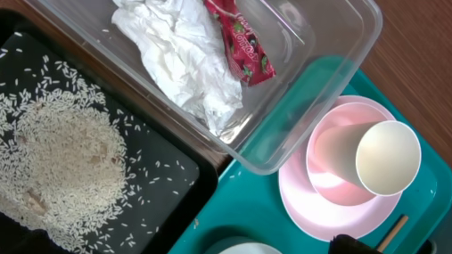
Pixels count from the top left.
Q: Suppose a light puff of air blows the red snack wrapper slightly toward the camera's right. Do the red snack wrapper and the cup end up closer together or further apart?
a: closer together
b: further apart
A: a
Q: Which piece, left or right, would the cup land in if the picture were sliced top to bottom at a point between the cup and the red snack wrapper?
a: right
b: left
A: a
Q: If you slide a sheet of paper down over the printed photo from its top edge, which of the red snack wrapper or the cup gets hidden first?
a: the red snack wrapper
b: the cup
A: a
